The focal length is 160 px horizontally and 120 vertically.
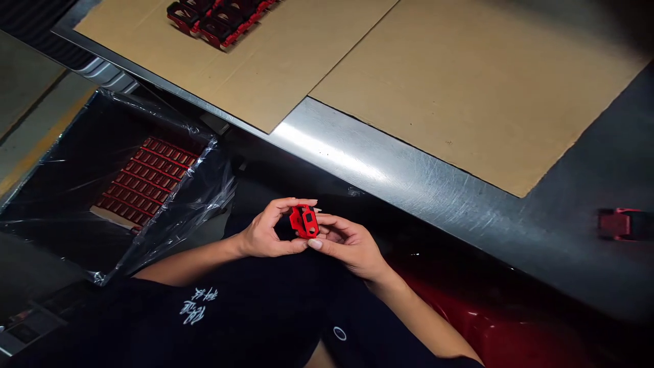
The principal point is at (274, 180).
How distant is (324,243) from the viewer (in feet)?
0.66

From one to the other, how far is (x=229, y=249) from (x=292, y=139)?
25.7 centimetres

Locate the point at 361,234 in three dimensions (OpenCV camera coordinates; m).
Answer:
(0.118, 0.097, 0.218)

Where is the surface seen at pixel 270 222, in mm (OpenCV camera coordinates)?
(-4, 77, 225)

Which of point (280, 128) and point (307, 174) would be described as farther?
point (307, 174)

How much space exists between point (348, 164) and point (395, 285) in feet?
0.74

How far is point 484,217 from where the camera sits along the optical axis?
26.6 centimetres

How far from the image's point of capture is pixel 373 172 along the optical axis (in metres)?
0.27

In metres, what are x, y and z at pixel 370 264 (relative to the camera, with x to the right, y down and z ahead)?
(0.120, 0.138, 0.198)

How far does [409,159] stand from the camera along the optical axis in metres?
0.27

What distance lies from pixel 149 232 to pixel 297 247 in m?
0.39

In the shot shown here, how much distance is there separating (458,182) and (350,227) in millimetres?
222

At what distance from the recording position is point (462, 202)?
26.8 centimetres

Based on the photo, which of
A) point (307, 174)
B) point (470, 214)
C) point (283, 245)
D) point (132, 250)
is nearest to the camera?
point (283, 245)

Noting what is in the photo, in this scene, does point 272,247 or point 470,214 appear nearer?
point 272,247

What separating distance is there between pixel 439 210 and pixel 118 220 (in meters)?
0.93

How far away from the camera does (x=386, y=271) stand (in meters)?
0.20

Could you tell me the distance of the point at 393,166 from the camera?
0.879ft

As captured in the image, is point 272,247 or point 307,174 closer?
point 272,247

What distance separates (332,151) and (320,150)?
20 mm

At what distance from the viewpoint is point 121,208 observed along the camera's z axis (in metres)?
0.61

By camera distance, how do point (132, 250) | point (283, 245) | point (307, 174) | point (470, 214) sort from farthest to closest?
point (307, 174)
point (132, 250)
point (470, 214)
point (283, 245)

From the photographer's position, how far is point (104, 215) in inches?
23.84
